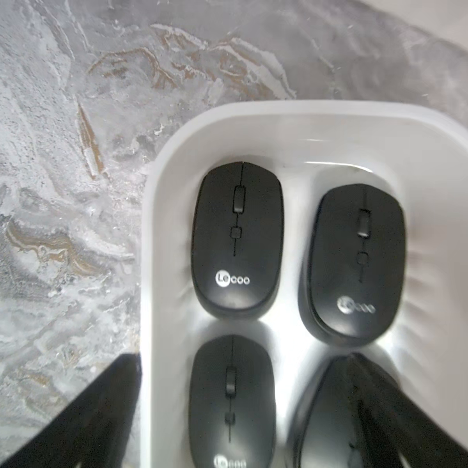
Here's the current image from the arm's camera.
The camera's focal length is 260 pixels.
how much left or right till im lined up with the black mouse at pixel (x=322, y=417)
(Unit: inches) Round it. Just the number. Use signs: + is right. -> 2
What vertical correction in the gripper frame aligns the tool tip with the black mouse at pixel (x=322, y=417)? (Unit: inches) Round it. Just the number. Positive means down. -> 4
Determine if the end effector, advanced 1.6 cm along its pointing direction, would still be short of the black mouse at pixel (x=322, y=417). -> Yes.
